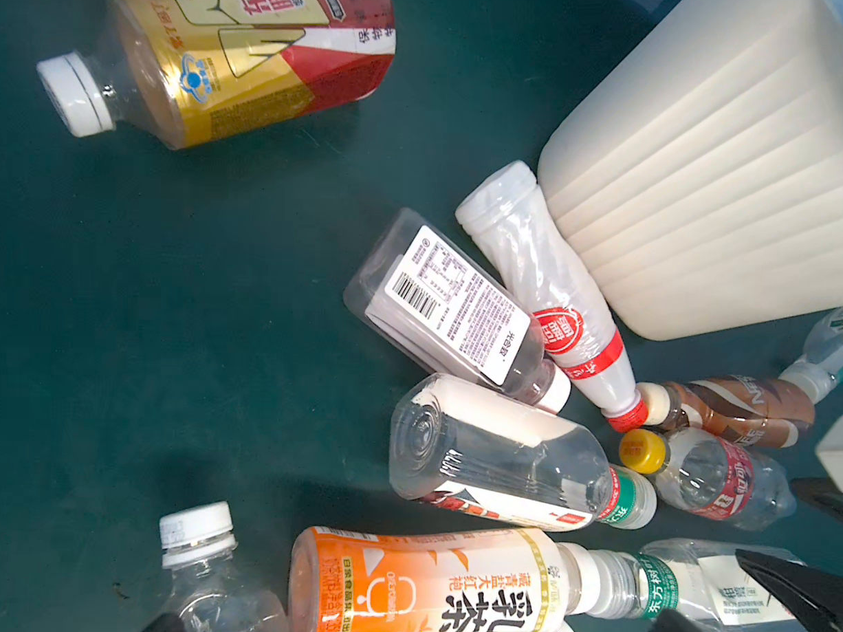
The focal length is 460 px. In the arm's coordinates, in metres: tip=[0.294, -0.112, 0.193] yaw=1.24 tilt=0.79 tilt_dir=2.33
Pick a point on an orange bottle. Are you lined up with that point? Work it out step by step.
Orange bottle: at (429, 598)
Going straight down, the gripper lands at: (267, 532)
Gap right in the image ≈ 0.069 m
Gap up in the image ≈ -0.027 m
Image right, in the arm's axes = (cos(yaw), sin(yaw)) = (cos(1.24), sin(1.24)) = (0.325, 0.946)
Image up, in the arm's axes = (-sin(yaw), cos(yaw)) = (-0.946, 0.325)
Move = gap right * image right + gap up * image up = 0.069 * (0.325, 0.946) + (-0.027) * (-0.946, 0.325) = (0.048, 0.056) m
New position = tip + move = (0.294, -0.112) + (0.048, 0.056) = (0.342, -0.056) m
Length of the move = sqrt(0.048^2 + 0.056^2) = 0.074 m
Lined up (within 0.02 m)? 0.074 >= 0.02, so no
